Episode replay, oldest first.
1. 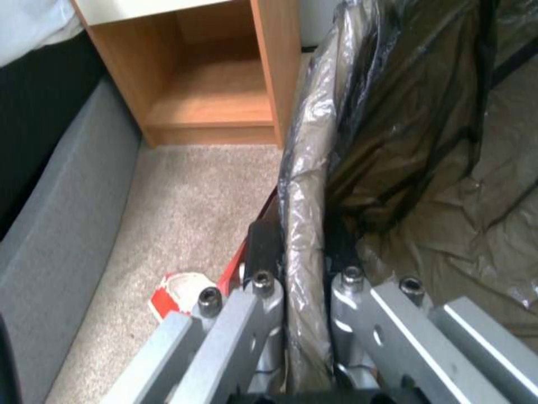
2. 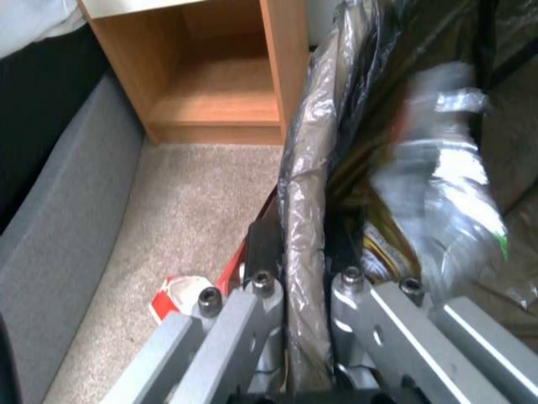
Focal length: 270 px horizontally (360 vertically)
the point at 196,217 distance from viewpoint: 68.4 centimetres
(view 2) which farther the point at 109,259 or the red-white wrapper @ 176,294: The point at 109,259
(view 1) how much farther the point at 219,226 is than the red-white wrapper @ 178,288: 9.3 centimetres
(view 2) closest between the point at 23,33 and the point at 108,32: The point at 23,33
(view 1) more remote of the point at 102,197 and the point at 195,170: The point at 195,170
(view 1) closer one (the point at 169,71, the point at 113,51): The point at 113,51
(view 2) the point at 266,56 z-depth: 82.8 centimetres
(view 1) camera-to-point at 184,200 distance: 73.8 centimetres
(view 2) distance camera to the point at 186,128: 79.5 centimetres
